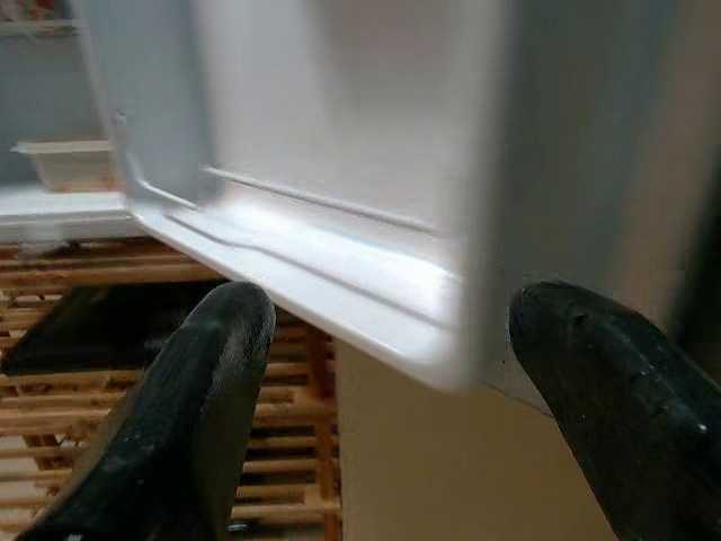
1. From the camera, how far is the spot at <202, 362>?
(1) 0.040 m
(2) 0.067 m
2
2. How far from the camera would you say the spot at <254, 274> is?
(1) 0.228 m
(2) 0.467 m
1
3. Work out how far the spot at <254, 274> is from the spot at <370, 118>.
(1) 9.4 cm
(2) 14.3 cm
1
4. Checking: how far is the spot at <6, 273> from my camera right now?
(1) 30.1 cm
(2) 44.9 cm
2
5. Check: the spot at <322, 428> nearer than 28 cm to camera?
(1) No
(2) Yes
1
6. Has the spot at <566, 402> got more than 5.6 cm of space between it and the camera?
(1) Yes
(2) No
1
